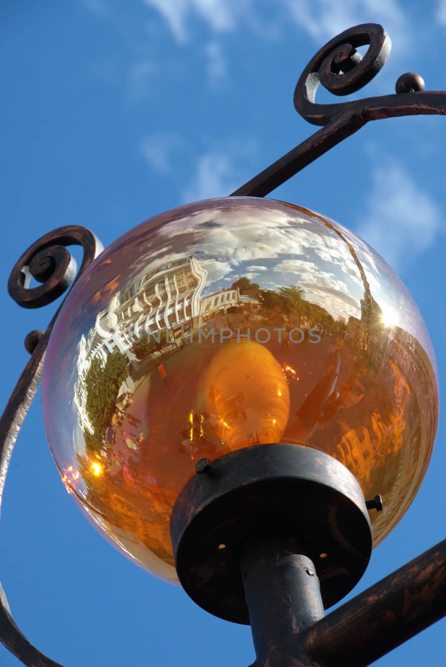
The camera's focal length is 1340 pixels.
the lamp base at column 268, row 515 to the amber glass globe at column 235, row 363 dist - 0.14m.
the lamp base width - 0.18m.
